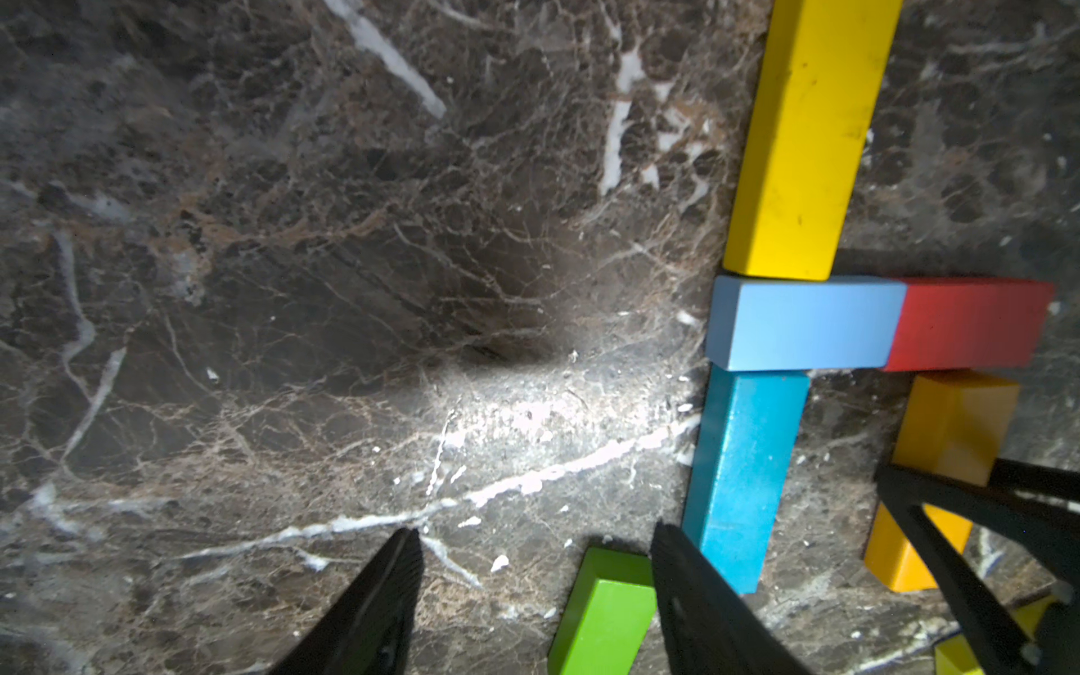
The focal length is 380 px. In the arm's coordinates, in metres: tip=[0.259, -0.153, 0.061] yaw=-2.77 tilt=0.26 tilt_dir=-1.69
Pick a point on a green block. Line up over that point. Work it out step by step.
Green block: at (607, 612)
Going straight down, the gripper lands at: (515, 438)
Gap right in the image ≈ 0.034 m
Gap up in the image ≈ -0.067 m
Image right, in the arm's axes = (cos(yaw), sin(yaw)) = (cos(-2.77), sin(-2.77)) = (-0.932, -0.363)
Image up, in the arm's axes = (-sin(yaw), cos(yaw)) = (0.363, -0.932)
Move = gap right · image right + gap up · image up = 0.034 · (-0.932, -0.363) + (-0.067) · (0.363, -0.932) = (-0.056, 0.050) m
Target = tip + move = (0.259, -0.153) + (-0.056, 0.050) = (0.203, -0.103) m
Distance to move = √((-0.056)² + 0.050²) = 0.075 m
Already lined up (within 0.02 m)? 0.075 ≥ 0.02, so no
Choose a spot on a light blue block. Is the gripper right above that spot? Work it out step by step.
Light blue block: at (805, 320)
Going straight down, the gripper lands at: (515, 438)
Gap right in the image ≈ 0.095 m
Gap up in the image ≈ 0.043 m
Image right, in the arm's axes = (cos(yaw), sin(yaw)) = (cos(-2.77), sin(-2.77)) = (-0.932, -0.363)
Image up, in the arm's axes = (-sin(yaw), cos(yaw)) = (0.363, -0.932)
Move = gap right · image right + gap up · image up = 0.095 · (-0.932, -0.363) + 0.043 · (0.363, -0.932) = (-0.073, -0.075) m
Target = tip + move = (0.259, -0.153) + (-0.073, -0.075) = (0.186, -0.228) m
Distance to move = √((-0.073)² + (-0.075)²) = 0.105 m
Lined up (within 0.02 m)? 0.105 ≥ 0.02, so no
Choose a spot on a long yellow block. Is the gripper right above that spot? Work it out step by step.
Long yellow block: at (808, 142)
Going straight down, the gripper lands at: (515, 438)
Gap right in the image ≈ 0.085 m
Gap up in the image ≈ 0.095 m
Image right, in the arm's axes = (cos(yaw), sin(yaw)) = (cos(-2.77), sin(-2.77)) = (-0.932, -0.363)
Image up, in the arm's axes = (-sin(yaw), cos(yaw)) = (0.363, -0.932)
Move = gap right · image right + gap up · image up = 0.085 · (-0.932, -0.363) + 0.095 · (0.363, -0.932) = (-0.045, -0.119) m
Target = tip + move = (0.259, -0.153) + (-0.045, -0.119) = (0.214, -0.272) m
Distance to move = √((-0.045)² + (-0.119)²) = 0.127 m
Lined up (within 0.02 m)? 0.127 ≥ 0.02, so no
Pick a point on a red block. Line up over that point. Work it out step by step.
Red block: at (971, 323)
Going straight down, the gripper lands at: (515, 438)
Gap right in the image ≈ 0.159 m
Gap up in the image ≈ 0.041 m
Image right, in the arm's axes = (cos(yaw), sin(yaw)) = (cos(-2.77), sin(-2.77)) = (-0.932, -0.363)
Image up, in the arm's axes = (-sin(yaw), cos(yaw)) = (0.363, -0.932)
Move = gap right · image right + gap up · image up = 0.159 · (-0.932, -0.363) + 0.041 · (0.363, -0.932) = (-0.133, -0.096) m
Target = tip + move = (0.259, -0.153) + (-0.133, -0.096) = (0.126, -0.249) m
Distance to move = √((-0.133)² + (-0.096)²) = 0.164 m
Already lined up (within 0.02 m)? 0.164 ≥ 0.02, so no
